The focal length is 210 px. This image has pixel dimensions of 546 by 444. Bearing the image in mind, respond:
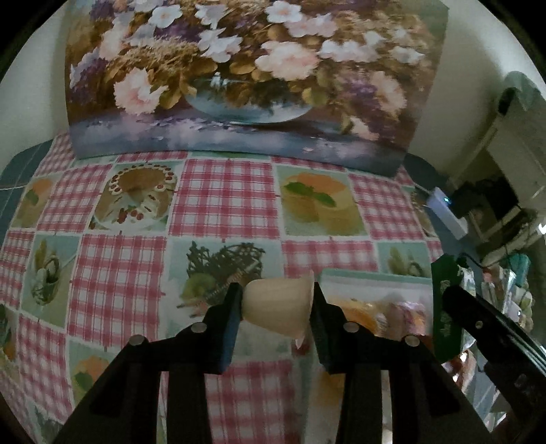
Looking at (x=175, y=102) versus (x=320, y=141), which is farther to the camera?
(x=320, y=141)

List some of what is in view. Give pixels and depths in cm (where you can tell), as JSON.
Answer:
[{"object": "green packet", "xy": [441, 333]}, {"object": "box", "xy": [375, 276], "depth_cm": 20.0}, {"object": "cream-coloured jelly cup", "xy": [280, 309], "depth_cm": 10.7}, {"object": "flower painting", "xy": [239, 79], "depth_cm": 20.8}]

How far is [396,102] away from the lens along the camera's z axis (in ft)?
0.769

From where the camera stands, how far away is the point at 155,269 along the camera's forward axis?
18.6cm

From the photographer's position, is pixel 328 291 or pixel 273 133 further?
pixel 273 133

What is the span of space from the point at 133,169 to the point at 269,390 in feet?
1.029

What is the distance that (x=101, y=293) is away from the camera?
0.517 ft

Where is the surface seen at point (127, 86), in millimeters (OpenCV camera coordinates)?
(-196, -201, 180)

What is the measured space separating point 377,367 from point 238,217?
205 mm

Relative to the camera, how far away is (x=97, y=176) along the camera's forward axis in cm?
22.2

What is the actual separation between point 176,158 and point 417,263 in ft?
1.250

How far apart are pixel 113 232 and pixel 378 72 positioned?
40.4 cm

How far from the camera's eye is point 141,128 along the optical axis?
23.1 centimetres

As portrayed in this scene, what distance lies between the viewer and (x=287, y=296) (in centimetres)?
10.8

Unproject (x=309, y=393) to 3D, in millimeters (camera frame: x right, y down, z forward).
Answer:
(30, 130, 134)

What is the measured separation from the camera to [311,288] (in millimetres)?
109

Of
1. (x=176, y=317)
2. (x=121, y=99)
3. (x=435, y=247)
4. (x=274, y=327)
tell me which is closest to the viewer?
(x=274, y=327)

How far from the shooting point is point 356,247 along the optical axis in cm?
24.4
